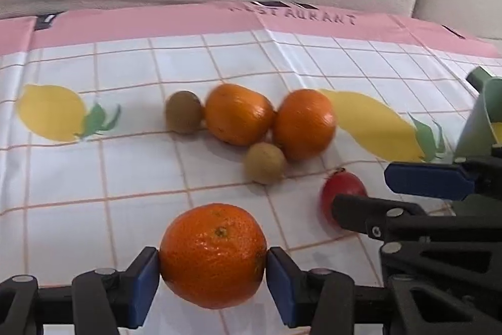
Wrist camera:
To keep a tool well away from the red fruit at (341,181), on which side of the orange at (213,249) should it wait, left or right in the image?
left
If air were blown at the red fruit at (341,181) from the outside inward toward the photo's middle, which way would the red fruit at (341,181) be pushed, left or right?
left
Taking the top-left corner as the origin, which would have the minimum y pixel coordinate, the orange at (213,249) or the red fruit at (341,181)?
the red fruit
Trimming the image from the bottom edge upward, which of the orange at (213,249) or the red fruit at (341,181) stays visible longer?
the red fruit
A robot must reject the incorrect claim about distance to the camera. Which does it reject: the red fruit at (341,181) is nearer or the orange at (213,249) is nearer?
the red fruit is nearer
